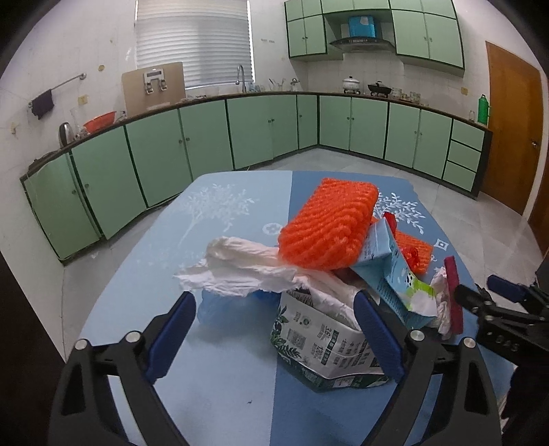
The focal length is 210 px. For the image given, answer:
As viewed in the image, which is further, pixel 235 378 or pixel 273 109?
pixel 273 109

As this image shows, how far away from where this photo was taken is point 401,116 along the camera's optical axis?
5.400 ft

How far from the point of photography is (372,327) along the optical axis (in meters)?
0.08

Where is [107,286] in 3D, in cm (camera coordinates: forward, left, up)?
(24.5, 26.1, -8.3)

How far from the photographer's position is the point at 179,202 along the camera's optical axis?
43.4cm

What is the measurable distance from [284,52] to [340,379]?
129.96 inches

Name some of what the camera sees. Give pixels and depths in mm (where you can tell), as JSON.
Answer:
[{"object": "blue table", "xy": [223, 342], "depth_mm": 187}, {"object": "light blue carton", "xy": [388, 267], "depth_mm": 151}, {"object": "brown door", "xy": [514, 123]}, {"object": "green-and-white carton", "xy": [319, 339], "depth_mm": 142}, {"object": "orange foam net", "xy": [328, 222]}]

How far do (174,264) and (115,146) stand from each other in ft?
4.40

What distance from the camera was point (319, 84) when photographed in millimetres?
2535

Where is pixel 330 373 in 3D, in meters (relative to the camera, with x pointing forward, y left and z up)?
(0.132, -0.043, -0.109)

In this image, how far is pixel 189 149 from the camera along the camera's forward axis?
148.2cm

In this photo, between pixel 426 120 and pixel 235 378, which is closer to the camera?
pixel 235 378

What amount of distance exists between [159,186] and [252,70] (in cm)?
183.6

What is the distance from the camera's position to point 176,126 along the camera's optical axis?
1.32 meters

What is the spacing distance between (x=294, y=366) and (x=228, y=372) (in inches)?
2.44

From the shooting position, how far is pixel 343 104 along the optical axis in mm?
2063

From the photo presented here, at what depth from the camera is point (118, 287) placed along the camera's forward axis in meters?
0.24

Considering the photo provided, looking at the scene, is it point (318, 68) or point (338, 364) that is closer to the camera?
point (338, 364)
